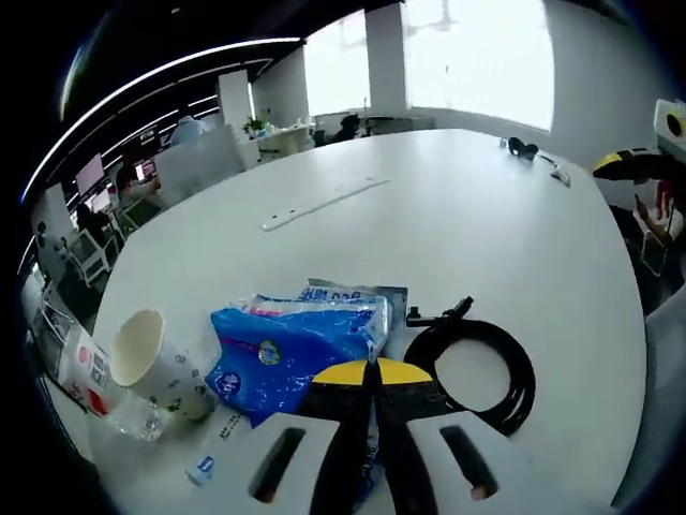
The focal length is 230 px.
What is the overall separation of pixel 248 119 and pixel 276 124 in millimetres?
2220

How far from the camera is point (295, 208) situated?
39.8 centimetres

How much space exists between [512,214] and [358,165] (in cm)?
42.4

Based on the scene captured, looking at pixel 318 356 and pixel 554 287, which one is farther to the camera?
pixel 554 287

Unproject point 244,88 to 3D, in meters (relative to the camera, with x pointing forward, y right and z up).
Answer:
(3.613, -2.810, 4.151)

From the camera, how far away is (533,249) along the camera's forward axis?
0.841ft

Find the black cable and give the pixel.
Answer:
[472,359]

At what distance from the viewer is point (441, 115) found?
2037 mm

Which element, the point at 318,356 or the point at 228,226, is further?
the point at 228,226

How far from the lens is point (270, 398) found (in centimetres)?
12.2

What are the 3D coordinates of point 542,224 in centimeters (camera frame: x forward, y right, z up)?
(30.8, 32.1, 7.0)

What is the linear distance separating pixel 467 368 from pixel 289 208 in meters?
0.38

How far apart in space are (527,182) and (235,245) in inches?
27.65

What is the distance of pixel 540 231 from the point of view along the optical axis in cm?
29.1

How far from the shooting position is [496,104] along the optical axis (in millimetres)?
1555

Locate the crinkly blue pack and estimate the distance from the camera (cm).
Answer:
[289,343], 13.5 cm

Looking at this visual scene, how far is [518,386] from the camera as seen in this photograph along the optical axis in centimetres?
12.2

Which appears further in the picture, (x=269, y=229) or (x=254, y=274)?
(x=269, y=229)

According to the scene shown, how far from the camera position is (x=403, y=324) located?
174mm

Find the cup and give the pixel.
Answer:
[150,359]
